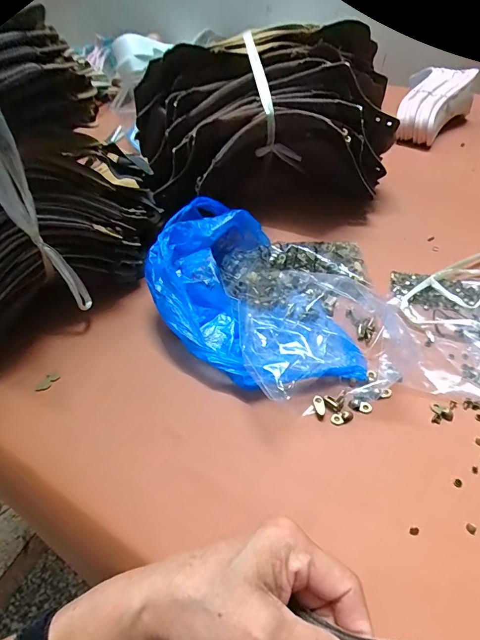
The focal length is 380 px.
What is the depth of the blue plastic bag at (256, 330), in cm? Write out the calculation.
Edges: (197, 197), (343, 380)
Physical size: about 23.2 cm
Size in the image = sqrt((343 - 197)^2 + (380 - 197)^2) = 234 px
Distance = focal length * physical size / size in the image = 380 * 23.2 / 234 = 37.7 cm
